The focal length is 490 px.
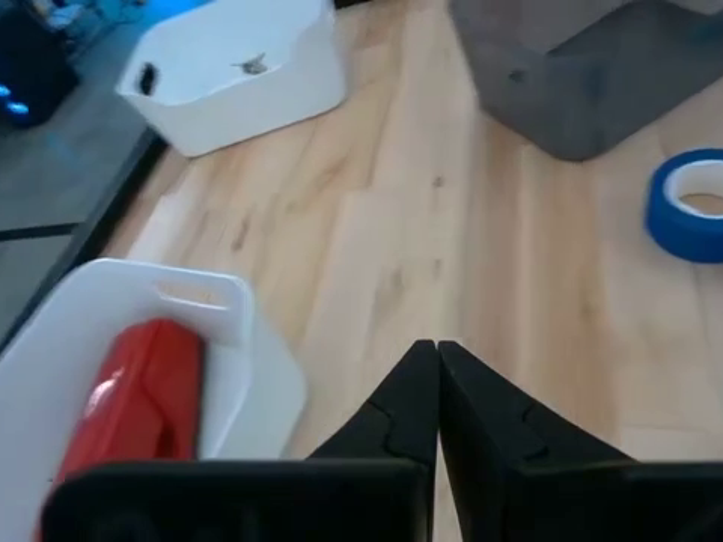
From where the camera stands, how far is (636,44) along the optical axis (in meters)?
0.26

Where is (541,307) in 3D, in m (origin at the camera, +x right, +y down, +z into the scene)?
(0.099, 0.020, 0.261)

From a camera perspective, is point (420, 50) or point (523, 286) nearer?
point (523, 286)

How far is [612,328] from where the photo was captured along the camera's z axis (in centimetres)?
23.9

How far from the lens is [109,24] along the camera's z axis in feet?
12.59

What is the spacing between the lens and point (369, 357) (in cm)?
28.0

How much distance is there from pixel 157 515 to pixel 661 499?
0.123 feet

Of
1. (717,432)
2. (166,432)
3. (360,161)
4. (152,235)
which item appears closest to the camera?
(717,432)

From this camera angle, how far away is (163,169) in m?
0.50

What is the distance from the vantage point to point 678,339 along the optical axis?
0.736 ft

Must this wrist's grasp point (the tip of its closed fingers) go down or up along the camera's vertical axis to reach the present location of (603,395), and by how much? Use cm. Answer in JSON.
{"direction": "down", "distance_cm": 3.8}

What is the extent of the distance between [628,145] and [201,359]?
0.31 metres

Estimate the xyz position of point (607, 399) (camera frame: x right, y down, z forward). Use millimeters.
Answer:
(116, 61, 220)

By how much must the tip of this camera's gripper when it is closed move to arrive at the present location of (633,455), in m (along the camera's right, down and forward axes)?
(0.101, 0.060, 0.094)

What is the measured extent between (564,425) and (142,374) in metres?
0.25

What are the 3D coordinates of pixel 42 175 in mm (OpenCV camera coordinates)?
(-1671, -503, 2668)

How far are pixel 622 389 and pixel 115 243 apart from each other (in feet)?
1.36

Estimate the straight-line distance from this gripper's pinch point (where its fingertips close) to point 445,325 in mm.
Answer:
170

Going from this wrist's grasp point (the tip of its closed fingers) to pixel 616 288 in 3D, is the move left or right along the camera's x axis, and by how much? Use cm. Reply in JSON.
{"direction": "right", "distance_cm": 12.0}

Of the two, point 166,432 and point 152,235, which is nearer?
point 166,432

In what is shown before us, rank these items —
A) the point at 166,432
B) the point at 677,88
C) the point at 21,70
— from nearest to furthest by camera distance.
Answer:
the point at 166,432, the point at 677,88, the point at 21,70

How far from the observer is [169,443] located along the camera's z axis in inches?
10.52

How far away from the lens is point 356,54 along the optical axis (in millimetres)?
508

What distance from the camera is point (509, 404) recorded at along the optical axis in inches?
2.83

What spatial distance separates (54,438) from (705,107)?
1.471 feet

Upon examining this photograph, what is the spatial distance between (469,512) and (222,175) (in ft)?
1.38

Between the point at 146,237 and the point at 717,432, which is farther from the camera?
the point at 146,237
